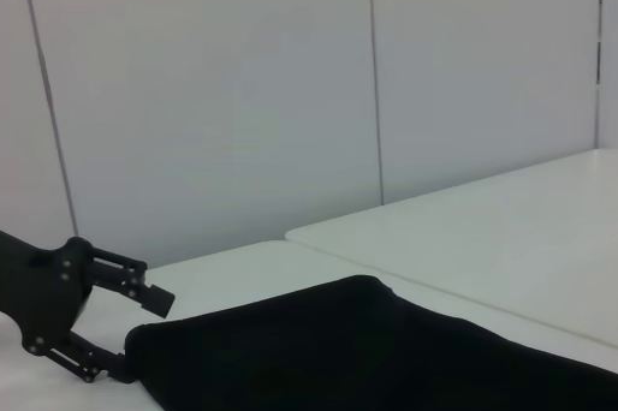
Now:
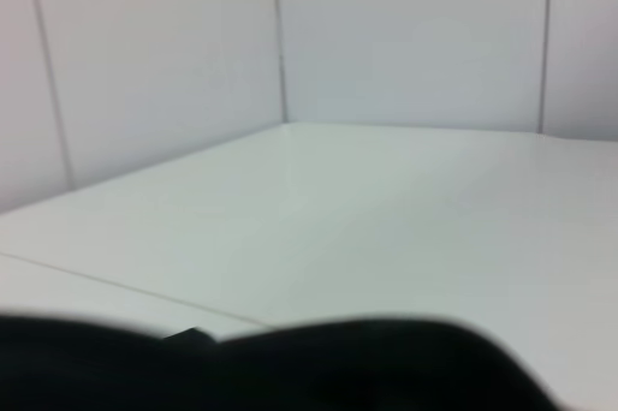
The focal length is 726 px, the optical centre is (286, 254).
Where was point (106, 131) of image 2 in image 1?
[418, 152]
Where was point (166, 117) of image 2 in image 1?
[475, 140]
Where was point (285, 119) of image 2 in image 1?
[596, 145]
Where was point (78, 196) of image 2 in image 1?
[389, 211]
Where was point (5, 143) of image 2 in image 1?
[333, 160]
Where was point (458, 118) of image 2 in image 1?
out of view
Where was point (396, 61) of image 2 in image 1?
out of view
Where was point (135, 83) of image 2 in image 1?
[450, 107]
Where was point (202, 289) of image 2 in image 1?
[531, 304]
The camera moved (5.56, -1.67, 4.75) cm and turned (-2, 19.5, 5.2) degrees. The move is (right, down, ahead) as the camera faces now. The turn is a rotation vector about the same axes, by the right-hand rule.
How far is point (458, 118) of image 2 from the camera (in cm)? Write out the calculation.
Match in image 1: out of view, so can't triangulate
Estimated depth ≈ 101.0 cm
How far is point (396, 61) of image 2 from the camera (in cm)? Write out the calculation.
Match in image 1: out of view, so can't triangulate
Estimated depth ≈ 103.6 cm
